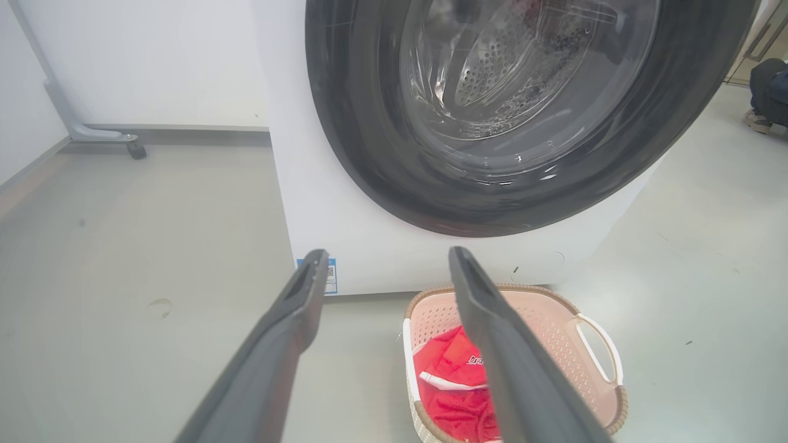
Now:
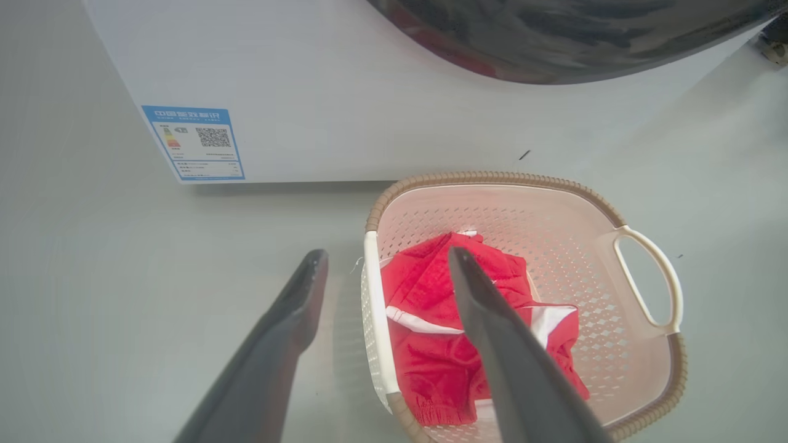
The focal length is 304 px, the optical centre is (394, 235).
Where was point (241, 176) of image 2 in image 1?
[336, 291]
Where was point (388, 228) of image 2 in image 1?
[420, 320]
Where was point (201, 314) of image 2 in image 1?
[309, 376]
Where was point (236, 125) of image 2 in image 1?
[339, 265]
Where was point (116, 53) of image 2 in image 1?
[295, 239]
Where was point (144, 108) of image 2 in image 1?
[298, 260]
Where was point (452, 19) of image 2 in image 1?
[438, 219]
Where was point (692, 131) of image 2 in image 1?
[704, 230]
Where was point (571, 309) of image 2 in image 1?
hidden
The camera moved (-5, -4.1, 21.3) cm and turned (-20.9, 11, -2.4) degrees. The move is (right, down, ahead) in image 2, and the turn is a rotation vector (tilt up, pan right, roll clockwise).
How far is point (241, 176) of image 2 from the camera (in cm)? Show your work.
Same point in image 1: (336, 291)
Lens distortion: small
Corrected for the turn = (336, 291) rotated by (20.9, -11, 2.4) degrees = (272, 175)
Shift in x = 272 − 241 = 31 px
Pixels from centre = 272 − 394 = -122 px
Depth = (focal length × move right − pixels from centre × move ahead) / shift = (304 × (-5) − (-122) × 21.3) / 31 = (-1520 − (-2598.6)) / 31 = 1078.6 / 31 = 34.8 cm
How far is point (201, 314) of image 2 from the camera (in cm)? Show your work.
Same point in image 1: (309, 376)
Lens distortion: small
Corrected for the turn = (309, 376) rotated by (20.9, -11, 2.4) degrees = (249, 257)
Shift in y = 257 − 314 = -57 px
Pixels from centre = 257 − 235 = 22 px
Depth = (focal length × move down − pixels from centre × move ahead) / shift = (304 × (-4.1) − 22 × 21.3) / (-57) = (-1246.4 − 468.6) / (-57) = -1715 / (-57) = 30.1 cm
